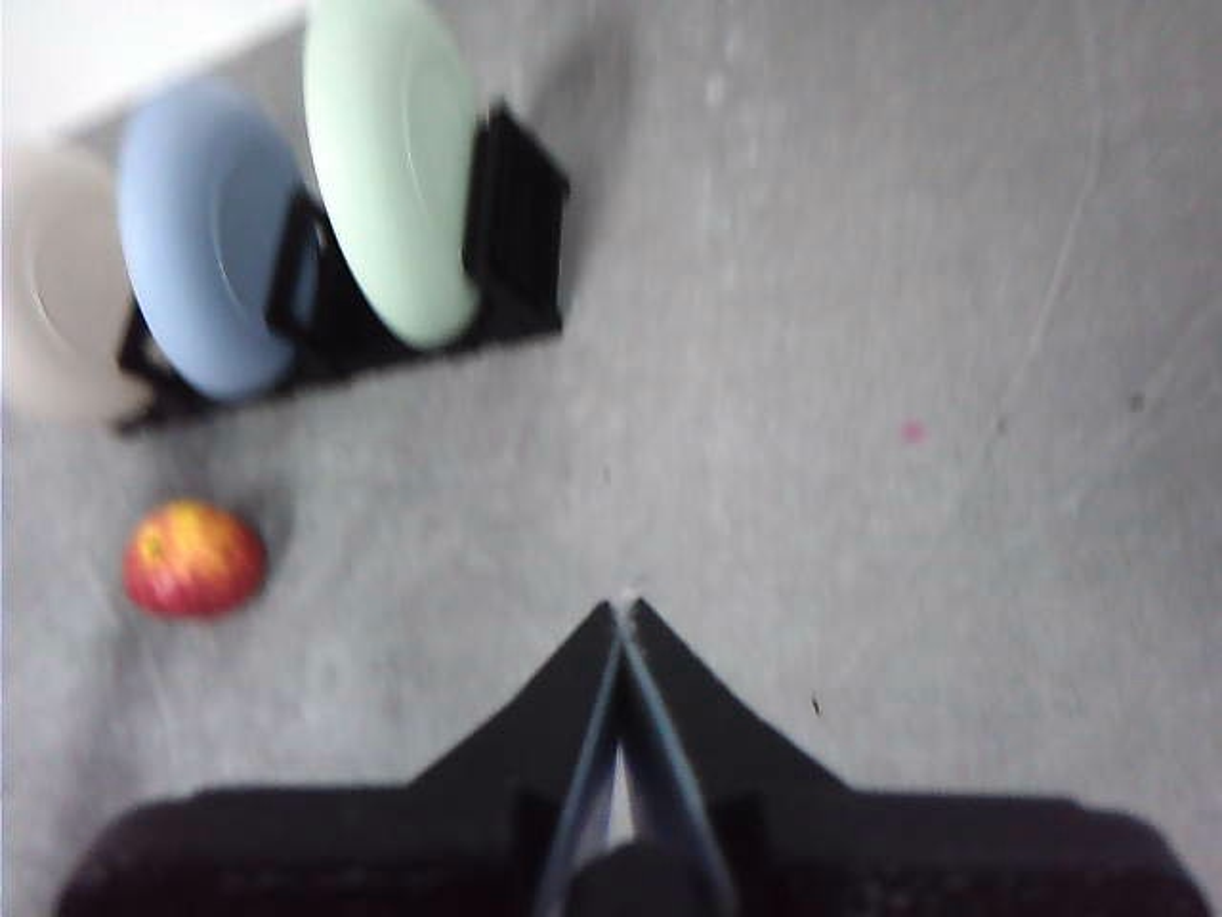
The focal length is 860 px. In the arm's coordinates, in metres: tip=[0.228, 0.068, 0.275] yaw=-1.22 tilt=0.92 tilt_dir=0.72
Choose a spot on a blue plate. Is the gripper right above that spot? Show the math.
Blue plate: pixel (207, 237)
Going straight down, the gripper lands at: (904, 788)
Gap right in the picture ≈ -0.303 m
Gap up in the picture ≈ 0.274 m
Picture right, in the arm's axes = (cos(yaw), sin(yaw)) = (cos(-1.22), sin(-1.22)) = (0.344, -0.939)
Picture up, in the arm's axes = (-sin(yaw), cos(yaw)) = (0.939, 0.344)
Move = gap right × picture right + gap up × picture up = -0.303 × (0.344, -0.939) + 0.274 × (0.939, 0.344) = (0.153, 0.379) m
New position = tip + move = (0.228, 0.068) + (0.153, 0.379) = (0.381, 0.447) m
Length of the move = √(0.153² + 0.379²) = 0.409 m
Lined up (within 0.02 m)? 0.409 ≥ 0.02, so no
